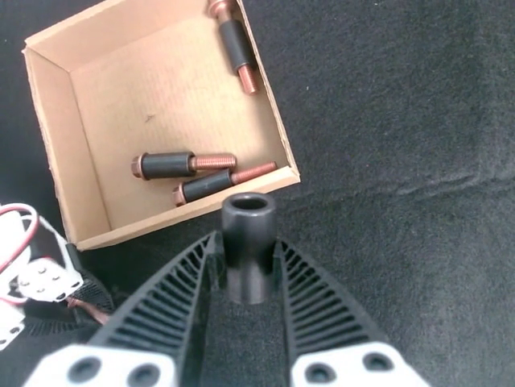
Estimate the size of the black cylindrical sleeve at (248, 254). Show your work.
Real size ≈ 4.0 cm
Endpoints: (248, 193), (248, 303)
Apparent size = 303 - 193 = 110 px
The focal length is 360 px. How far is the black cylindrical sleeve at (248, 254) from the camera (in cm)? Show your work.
Depth = focal length × real size / apparent size = 360 × 4.0 / 110 = 13.1 cm
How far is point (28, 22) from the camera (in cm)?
31.1
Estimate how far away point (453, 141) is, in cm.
23.3
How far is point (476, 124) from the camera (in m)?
0.23
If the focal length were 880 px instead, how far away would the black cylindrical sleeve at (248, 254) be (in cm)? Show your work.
Depth = focal length × real size / apparent size = 880 × 4.0 / 110 = 32.0 cm
